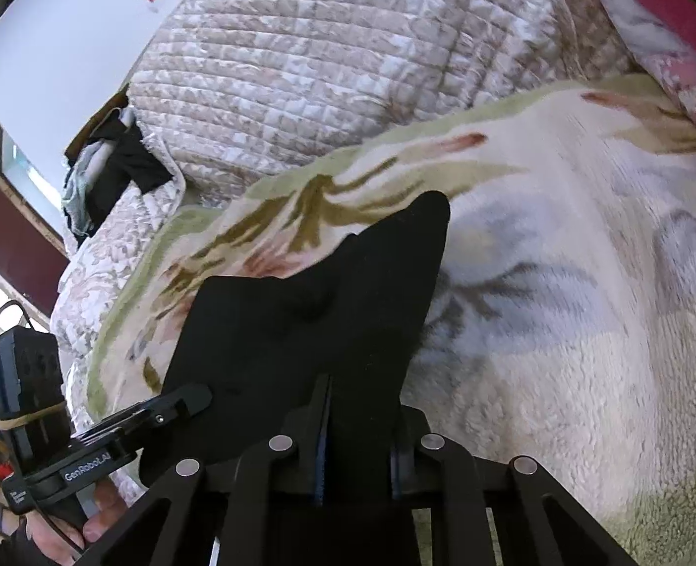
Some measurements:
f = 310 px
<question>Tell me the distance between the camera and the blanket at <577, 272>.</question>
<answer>about 0.136 metres</answer>
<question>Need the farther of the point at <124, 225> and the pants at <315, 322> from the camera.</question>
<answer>the point at <124, 225></answer>
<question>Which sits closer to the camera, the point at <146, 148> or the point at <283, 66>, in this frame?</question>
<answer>the point at <283, 66></answer>
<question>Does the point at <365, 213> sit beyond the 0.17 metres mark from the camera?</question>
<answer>yes</answer>
